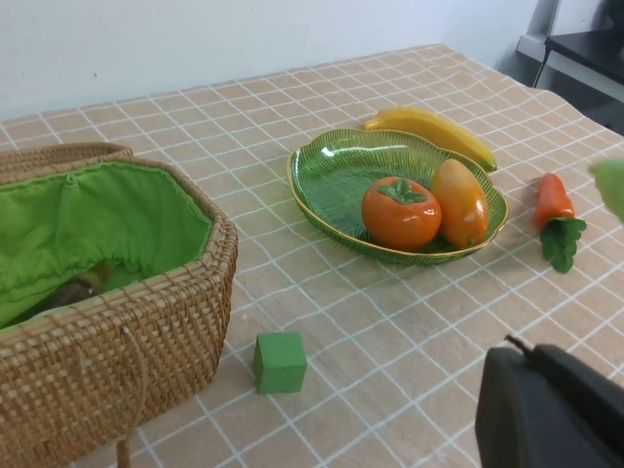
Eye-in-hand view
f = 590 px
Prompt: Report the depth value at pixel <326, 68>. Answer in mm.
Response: 1044

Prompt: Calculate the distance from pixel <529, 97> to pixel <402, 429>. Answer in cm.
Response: 81.8

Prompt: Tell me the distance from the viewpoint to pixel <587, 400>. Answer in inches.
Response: 3.8

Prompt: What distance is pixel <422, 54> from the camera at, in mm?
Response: 1192

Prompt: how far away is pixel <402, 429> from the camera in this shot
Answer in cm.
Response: 46.8

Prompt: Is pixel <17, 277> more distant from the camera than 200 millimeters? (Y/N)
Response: Y

